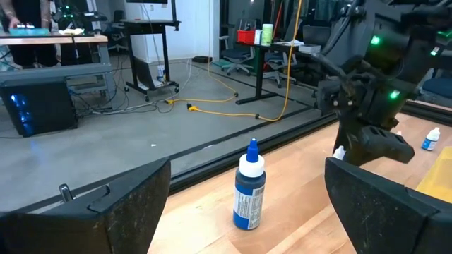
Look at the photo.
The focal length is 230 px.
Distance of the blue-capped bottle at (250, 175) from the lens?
~24.4 centimeters
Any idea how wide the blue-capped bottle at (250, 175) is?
~3.2 centimeters
